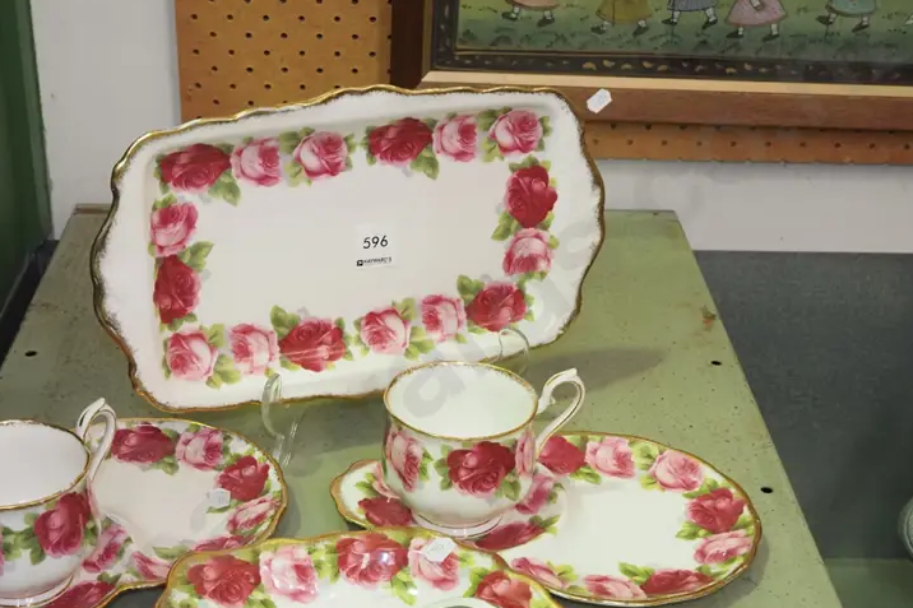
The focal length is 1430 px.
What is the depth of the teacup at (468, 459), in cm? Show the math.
Edges: (383, 403), (583, 403)
Real size: about 10.4 cm
Apparent size = 583 - 383 = 200 px
Distance from the camera = focal length * real size / apparent size = 1430 * 10.4 / 200 = 74.4 cm
